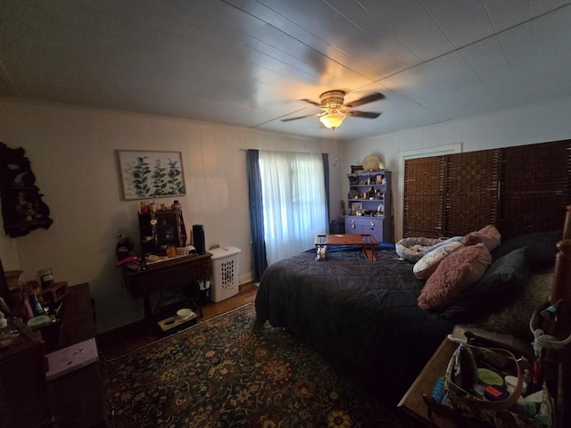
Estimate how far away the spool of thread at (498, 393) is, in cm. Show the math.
Edge pixels: (483, 393), (509, 393)
Physical size ≈ 8.5 cm
Apparent size = 509 − 483 = 26 px
Focal length ≈ 230 px
Distance = focal length × physical size ÷ apparent size = 230 × 8.5 ÷ 26 = 75.2 cm
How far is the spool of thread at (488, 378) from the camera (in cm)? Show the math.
Edge pixels: (477, 377), (503, 378)
Physical size ≈ 8.9 cm
Apparent size = √((503 − 477)² + (378 − 377)²) = 26 px
Distance = focal length × physical size ÷ apparent size = 230 × 8.9 ÷ 26 = 78.7 cm
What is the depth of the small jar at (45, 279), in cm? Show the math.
Edge pixels: (43, 269), (49, 287)
Physical size ≈ 14.8 cm
Apparent size = √((49 − 43)² + (287 − 269)²) = 19 px
Distance = focal length × physical size ÷ apparent size = 230 × 14.8 ÷ 19 = 179.2 cm
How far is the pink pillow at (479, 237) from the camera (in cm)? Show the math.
Edge pixels: (463, 238), (501, 238)
Physical size ≈ 32.8 cm
Apparent size = 501 − 463 = 38 px
Distance = focal length × physical size ÷ apparent size = 230 × 32.8 ÷ 38 = 198.5 cm
